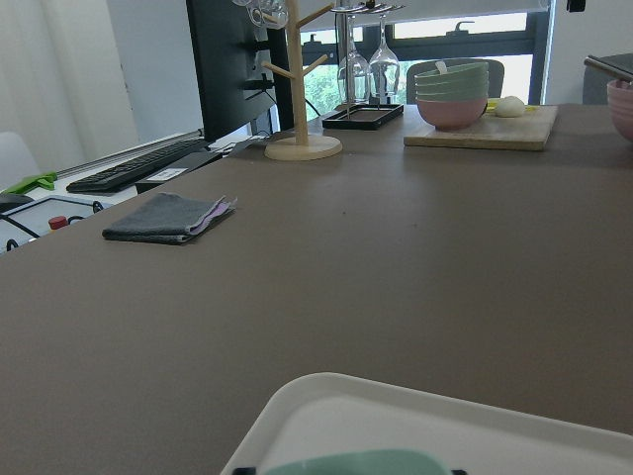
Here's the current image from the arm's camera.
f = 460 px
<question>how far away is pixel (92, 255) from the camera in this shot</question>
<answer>51.6 cm</answer>
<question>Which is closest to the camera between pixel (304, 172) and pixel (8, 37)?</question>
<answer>pixel (304, 172)</answer>
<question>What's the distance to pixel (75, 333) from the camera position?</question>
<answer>37.8 cm</answer>
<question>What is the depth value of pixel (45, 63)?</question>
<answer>215.5 cm</answer>
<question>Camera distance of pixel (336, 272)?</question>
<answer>43.5 cm</answer>
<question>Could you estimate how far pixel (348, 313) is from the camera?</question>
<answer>37.2 cm</answer>
